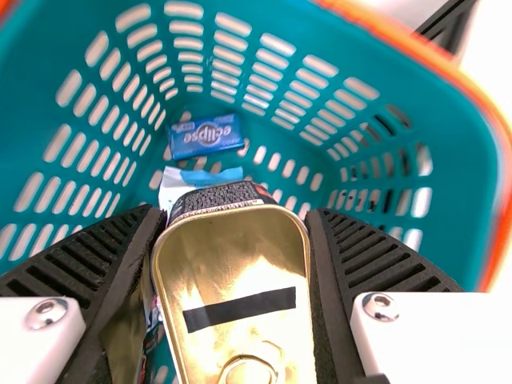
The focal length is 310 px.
The length of the blue box is about 3 in.
The blue box lies at roughly 13 in from the camera.
The gold tin sits 4 in from the camera.
